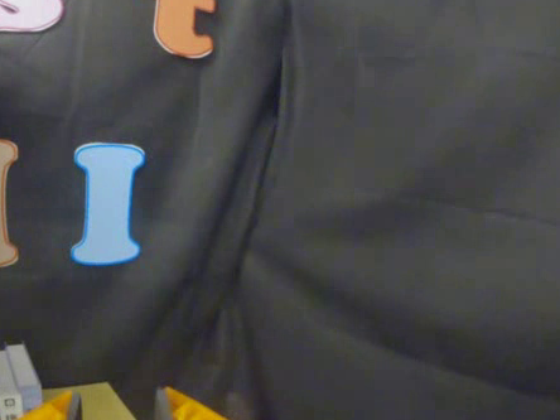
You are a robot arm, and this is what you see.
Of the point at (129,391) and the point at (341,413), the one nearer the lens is the point at (341,413).
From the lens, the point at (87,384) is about 84 centimetres away.
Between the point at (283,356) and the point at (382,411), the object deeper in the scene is the point at (283,356).
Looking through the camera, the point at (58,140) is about 69 centimetres away.
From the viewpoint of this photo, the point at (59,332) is 76 centimetres away.
